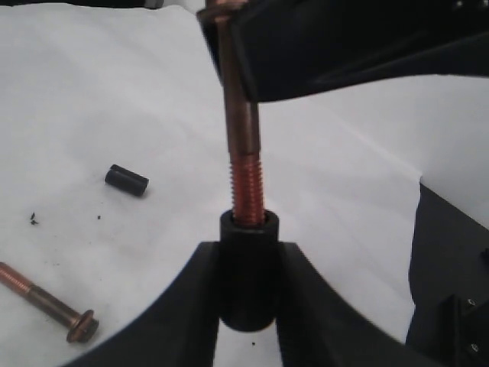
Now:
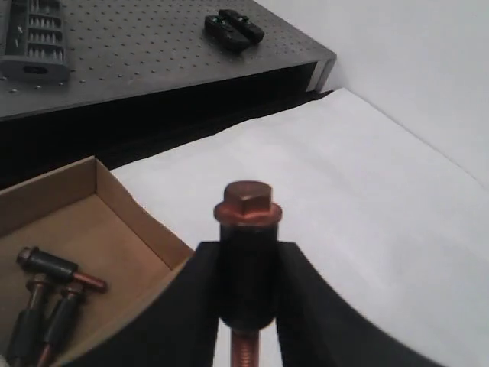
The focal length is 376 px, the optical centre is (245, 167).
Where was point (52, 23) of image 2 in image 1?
out of view
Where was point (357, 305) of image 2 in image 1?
[148, 152]
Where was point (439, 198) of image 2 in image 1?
hidden
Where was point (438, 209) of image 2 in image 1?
hidden
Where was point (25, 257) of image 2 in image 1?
out of view
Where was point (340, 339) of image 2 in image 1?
on the gripper
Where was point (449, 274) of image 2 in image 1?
hidden
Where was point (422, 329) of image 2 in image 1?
[213, 172]
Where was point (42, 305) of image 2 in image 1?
out of view
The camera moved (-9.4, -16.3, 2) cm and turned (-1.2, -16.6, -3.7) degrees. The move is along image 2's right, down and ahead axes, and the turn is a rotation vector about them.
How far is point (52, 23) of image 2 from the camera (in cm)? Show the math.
Same point in image 1: out of view, so can't triangulate
Estimated depth ≈ 44.3 cm
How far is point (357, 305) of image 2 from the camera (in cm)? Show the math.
Same point in image 1: (148, 152)
Lens distortion: small
Corrected for the turn = (148, 152) rotated by (1.2, 16.6, 3.7) degrees = (260, 142)
Parallax in y = 142 - 305 = -163 px
Pixels from centre = 142 - 167 = -25 px
Depth = (focal length · move down - pixels from centre · move ahead) / parallax = (376 · (-16.3) - (-25) · 2) / (-163) = (-6128.8 - (-50)) / (-163) = -6078.8 / (-163) = 37.3 cm
